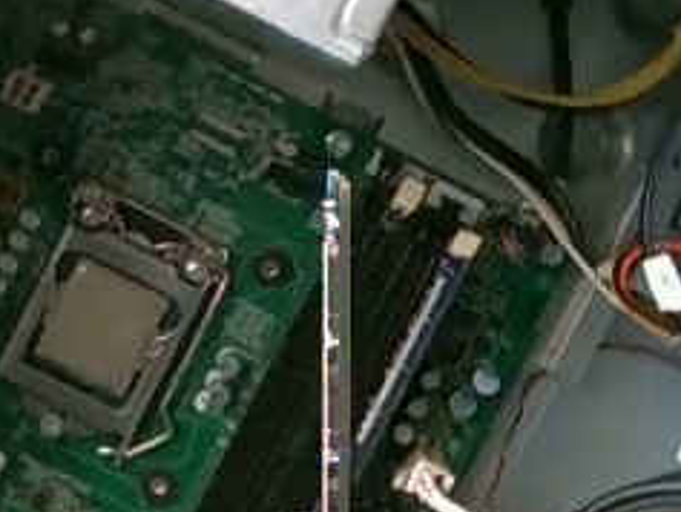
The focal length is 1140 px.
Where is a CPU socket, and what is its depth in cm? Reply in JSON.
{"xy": [127, 294], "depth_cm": 34.1}
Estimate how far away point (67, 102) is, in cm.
34.6
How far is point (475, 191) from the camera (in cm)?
34.9
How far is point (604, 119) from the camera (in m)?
0.358
